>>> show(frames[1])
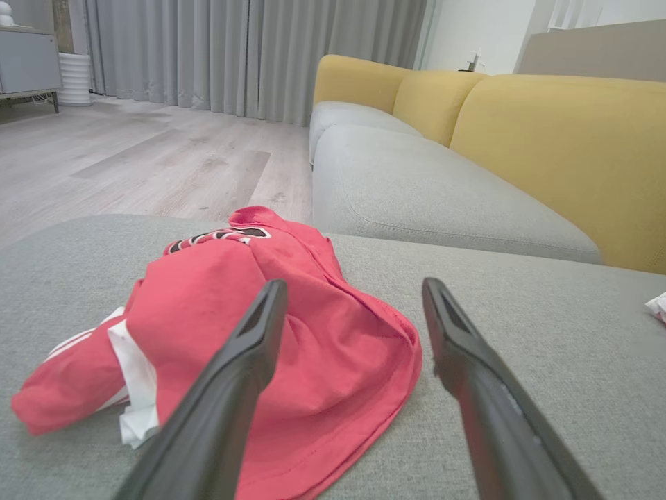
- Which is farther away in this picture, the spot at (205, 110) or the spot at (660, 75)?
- the spot at (205, 110)
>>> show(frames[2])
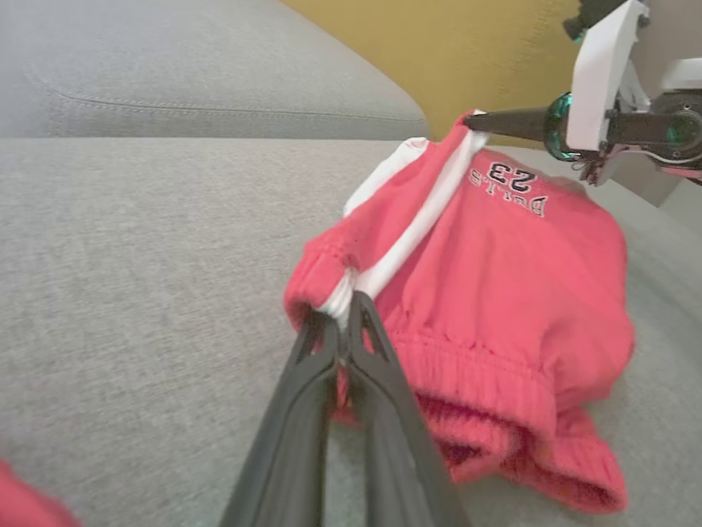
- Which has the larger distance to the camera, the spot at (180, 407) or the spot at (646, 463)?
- the spot at (646, 463)
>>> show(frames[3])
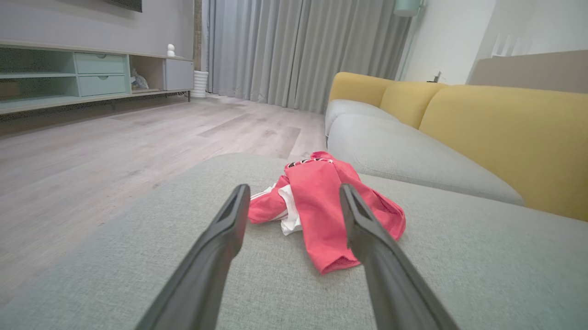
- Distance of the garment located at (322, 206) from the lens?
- approximately 259 millimeters
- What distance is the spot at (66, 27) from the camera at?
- approximately 1546 millimeters
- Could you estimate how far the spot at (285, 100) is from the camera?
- approximately 3711 millimeters
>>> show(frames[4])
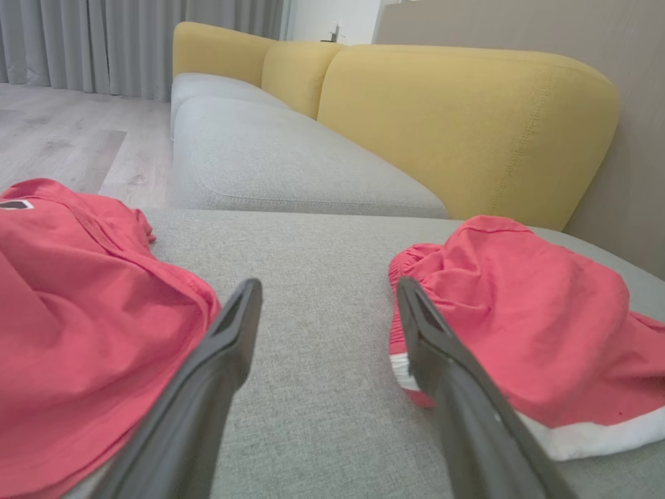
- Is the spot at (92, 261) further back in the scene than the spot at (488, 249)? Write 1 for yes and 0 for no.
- 0
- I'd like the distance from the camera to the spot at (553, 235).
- approximately 633 millimeters
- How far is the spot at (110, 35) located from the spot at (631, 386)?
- approximately 3775 millimeters
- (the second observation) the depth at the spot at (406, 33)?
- approximately 699 millimeters
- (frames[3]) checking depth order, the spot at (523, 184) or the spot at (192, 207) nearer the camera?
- the spot at (192, 207)
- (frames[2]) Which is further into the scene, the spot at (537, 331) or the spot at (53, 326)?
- the spot at (537, 331)
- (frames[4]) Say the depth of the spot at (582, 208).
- approximately 855 millimeters
